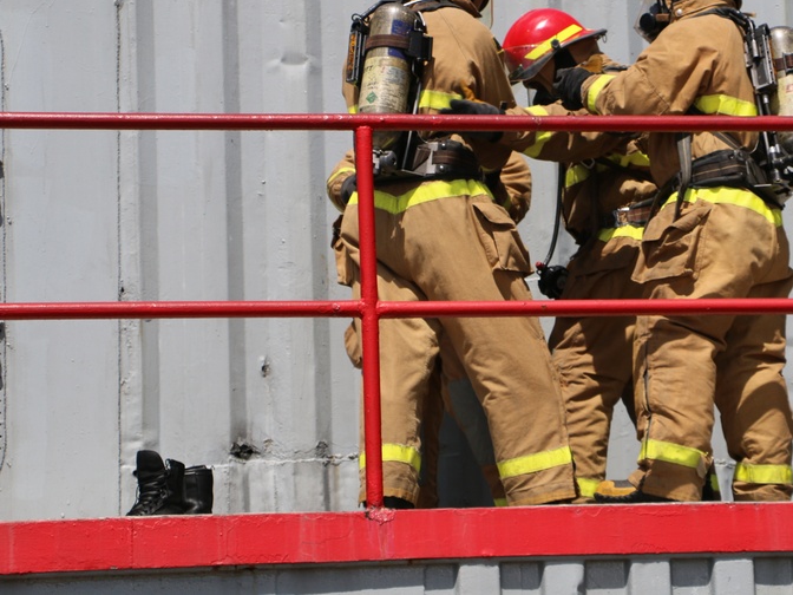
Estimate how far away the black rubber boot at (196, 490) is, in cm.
1043.7
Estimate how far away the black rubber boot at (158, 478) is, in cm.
1039.1
